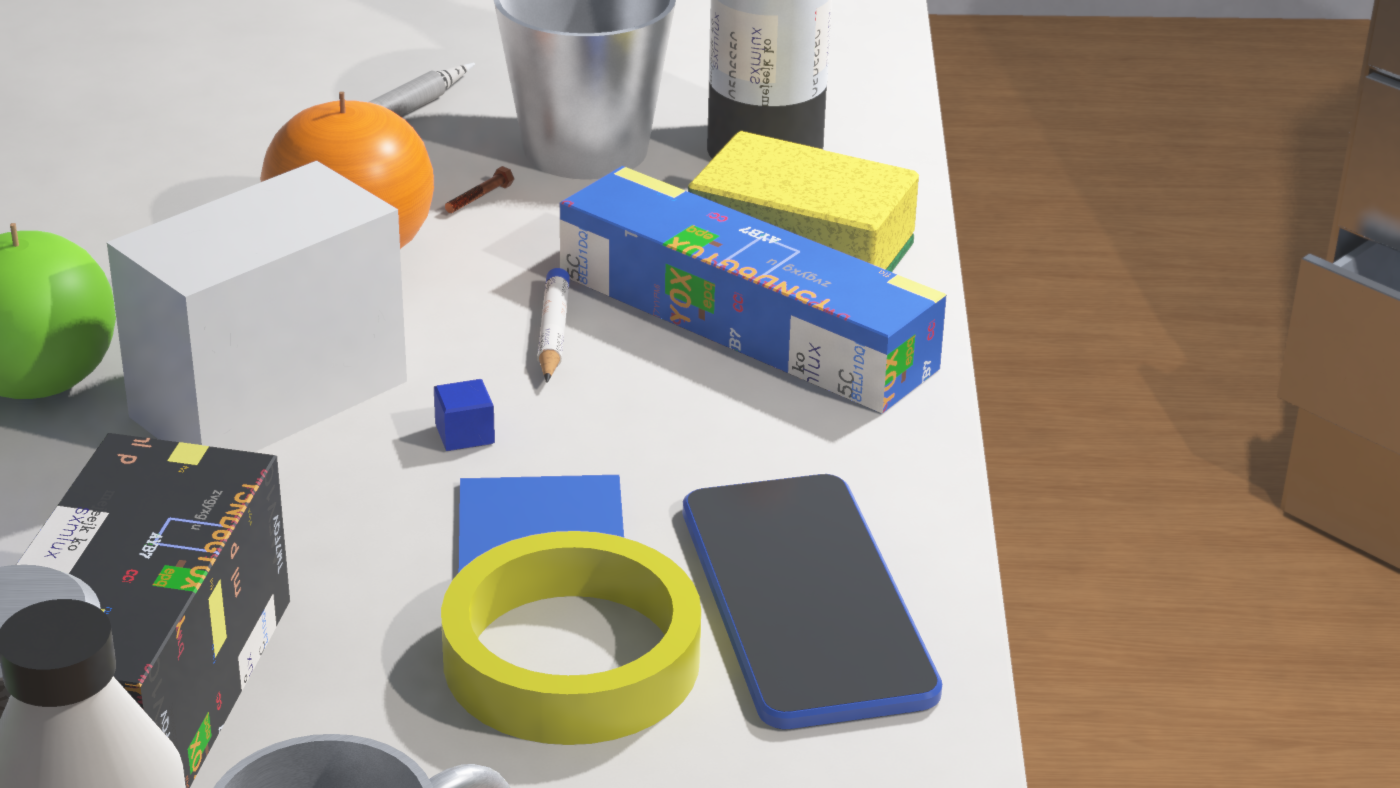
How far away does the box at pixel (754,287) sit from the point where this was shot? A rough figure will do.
Maybe 43in.
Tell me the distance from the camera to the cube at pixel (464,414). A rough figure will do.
About 41in from the camera.
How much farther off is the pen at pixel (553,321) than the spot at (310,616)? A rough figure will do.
That's about 6in.
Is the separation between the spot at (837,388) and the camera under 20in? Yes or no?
no
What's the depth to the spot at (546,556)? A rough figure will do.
The depth is 38in.
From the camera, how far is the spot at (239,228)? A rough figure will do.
The depth is 41in.
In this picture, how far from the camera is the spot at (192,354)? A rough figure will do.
That's 40in.
